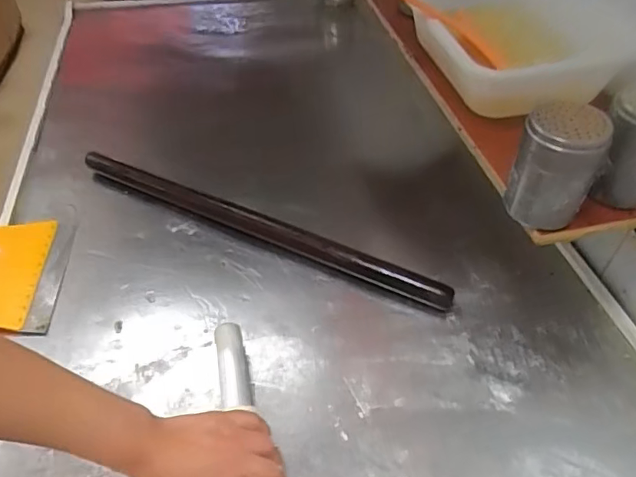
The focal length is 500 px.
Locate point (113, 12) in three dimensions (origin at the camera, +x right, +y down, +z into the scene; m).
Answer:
(-0.505, -0.556, 1.240)

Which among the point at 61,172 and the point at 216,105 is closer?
the point at 61,172

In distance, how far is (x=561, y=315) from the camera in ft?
2.003

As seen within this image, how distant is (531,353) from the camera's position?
1.888 ft

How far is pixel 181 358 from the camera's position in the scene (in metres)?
0.581

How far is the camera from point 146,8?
126.7cm

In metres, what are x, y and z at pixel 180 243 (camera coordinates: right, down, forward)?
(-0.192, 0.007, 0.702)

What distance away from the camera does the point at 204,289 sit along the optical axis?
64.6 cm

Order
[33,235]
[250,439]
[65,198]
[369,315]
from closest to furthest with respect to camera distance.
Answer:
1. [250,439]
2. [369,315]
3. [33,235]
4. [65,198]

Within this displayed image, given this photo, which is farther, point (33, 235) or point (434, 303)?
point (33, 235)

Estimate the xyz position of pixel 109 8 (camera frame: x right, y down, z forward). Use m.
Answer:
(-0.519, -0.572, 1.249)

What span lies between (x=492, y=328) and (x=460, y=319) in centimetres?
3.8

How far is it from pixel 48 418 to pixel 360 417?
0.971 ft

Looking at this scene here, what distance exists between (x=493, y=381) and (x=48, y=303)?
0.541 meters

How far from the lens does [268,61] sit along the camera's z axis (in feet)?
3.592

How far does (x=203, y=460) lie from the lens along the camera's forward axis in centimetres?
42.9

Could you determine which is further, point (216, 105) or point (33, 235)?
point (216, 105)

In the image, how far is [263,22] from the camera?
1248 mm

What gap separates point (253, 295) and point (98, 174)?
351 mm

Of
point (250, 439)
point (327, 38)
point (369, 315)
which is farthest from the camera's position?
point (327, 38)

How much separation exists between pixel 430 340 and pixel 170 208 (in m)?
0.421

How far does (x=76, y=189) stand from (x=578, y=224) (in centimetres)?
69.8

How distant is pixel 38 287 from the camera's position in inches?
25.03
